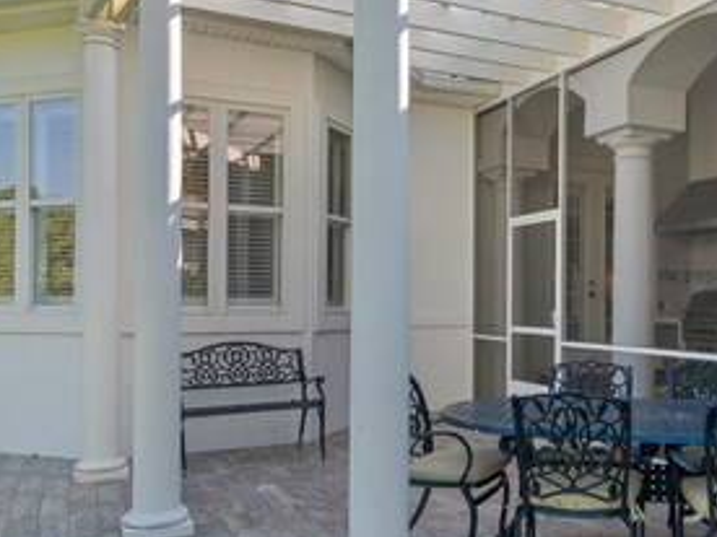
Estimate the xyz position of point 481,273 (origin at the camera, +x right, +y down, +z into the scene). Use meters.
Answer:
(1.29, 0.05, 8.17)

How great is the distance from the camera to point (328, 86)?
6987 mm

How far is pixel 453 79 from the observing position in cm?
753

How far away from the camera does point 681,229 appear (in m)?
8.54

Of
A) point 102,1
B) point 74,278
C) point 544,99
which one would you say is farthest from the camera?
point 544,99

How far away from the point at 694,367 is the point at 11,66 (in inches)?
208

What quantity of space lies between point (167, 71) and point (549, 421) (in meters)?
2.57

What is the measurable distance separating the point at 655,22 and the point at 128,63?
381 cm

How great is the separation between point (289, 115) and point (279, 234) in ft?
3.19

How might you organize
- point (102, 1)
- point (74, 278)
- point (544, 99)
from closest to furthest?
point (102, 1) < point (74, 278) < point (544, 99)

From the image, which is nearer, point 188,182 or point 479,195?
point 188,182

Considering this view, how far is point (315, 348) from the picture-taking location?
6817 millimetres

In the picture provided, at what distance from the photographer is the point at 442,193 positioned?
8032mm

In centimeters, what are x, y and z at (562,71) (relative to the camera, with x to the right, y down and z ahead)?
(176, -169, 667)

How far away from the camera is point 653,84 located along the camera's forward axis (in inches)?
233

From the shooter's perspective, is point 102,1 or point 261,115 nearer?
point 102,1

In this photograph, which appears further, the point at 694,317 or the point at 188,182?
the point at 694,317

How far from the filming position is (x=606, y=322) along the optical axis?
7059 mm

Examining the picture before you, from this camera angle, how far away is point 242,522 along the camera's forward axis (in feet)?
14.6

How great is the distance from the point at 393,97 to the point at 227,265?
371 cm

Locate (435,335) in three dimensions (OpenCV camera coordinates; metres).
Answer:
(0.80, 0.67, 8.01)

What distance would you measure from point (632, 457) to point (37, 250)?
4.70 m

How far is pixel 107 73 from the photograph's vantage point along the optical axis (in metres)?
5.38
